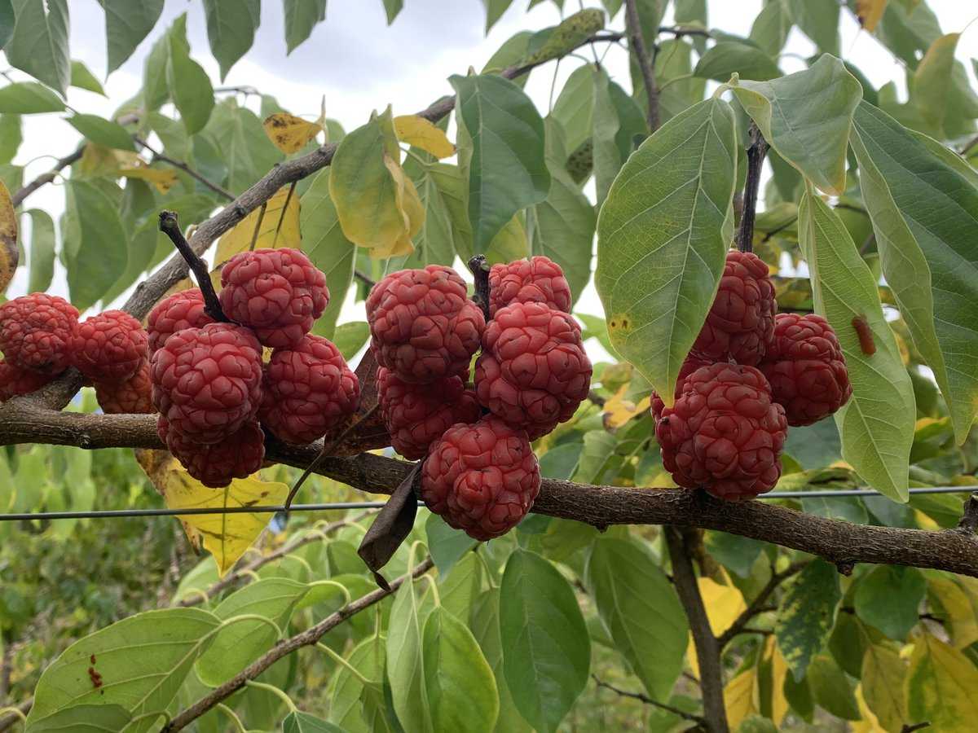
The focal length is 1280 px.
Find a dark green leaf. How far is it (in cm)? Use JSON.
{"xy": [499, 152], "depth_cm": 43.9}
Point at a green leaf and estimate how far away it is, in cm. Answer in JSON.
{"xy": [668, 239], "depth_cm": 29.7}
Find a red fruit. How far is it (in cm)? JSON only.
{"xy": [724, 433], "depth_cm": 31.9}
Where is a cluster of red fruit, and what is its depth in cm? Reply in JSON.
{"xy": [502, 390], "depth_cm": 31.5}
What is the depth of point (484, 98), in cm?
45.3
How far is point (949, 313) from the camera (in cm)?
30.9
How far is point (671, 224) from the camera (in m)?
0.299
